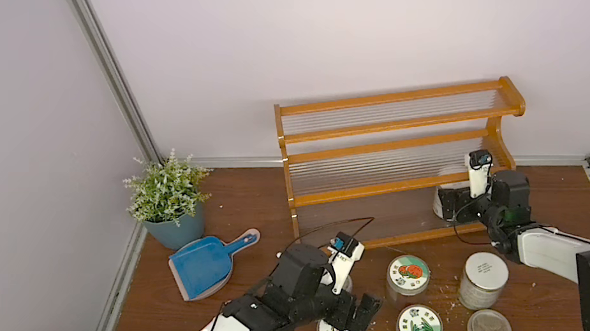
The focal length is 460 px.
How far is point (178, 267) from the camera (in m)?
1.04
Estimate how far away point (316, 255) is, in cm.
66.4
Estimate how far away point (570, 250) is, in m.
0.63
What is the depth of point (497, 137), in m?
1.04
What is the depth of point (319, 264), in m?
0.65
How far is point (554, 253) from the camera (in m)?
0.67
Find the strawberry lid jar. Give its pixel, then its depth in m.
(407, 274), 0.916 m
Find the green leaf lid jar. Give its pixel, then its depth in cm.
(419, 328), 84.6 cm
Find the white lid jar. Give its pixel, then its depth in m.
(481, 285), 0.892 m
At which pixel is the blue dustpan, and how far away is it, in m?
(200, 266), 1.028 m
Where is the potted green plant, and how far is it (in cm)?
(169, 195), 97.2 cm
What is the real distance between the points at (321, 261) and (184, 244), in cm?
52.2
